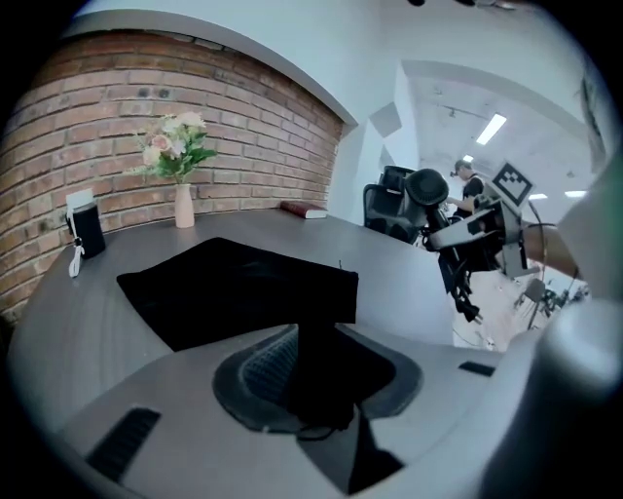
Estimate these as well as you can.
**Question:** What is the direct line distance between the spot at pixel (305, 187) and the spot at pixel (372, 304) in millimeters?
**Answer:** The distance is about 851 millimeters.

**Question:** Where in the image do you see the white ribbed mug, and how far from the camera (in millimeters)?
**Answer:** No white ribbed mug in view, so I can't say.

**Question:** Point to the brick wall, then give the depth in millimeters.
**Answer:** (244, 128), 477 millimeters

